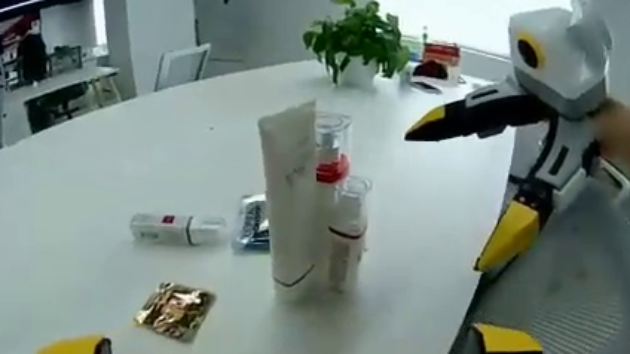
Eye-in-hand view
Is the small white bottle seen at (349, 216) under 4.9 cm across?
yes
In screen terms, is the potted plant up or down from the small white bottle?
up
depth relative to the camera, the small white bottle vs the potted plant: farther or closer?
closer
